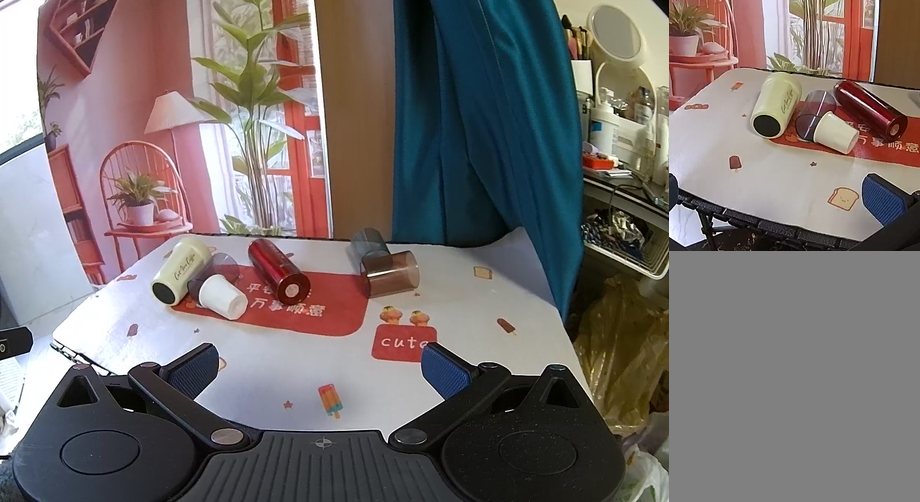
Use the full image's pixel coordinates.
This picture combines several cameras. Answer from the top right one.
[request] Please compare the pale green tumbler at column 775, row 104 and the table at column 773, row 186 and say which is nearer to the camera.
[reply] the table
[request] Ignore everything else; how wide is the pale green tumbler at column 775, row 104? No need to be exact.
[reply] 7 centimeters
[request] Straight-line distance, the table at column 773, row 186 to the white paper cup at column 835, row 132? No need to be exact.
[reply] 14 centimeters
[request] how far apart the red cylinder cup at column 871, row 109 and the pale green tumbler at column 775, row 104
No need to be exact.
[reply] 19 centimeters
